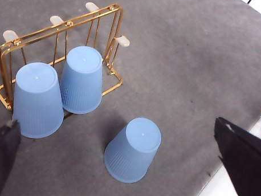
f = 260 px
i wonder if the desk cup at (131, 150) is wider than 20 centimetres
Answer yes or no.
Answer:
no
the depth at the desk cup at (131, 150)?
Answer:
0.376 metres.
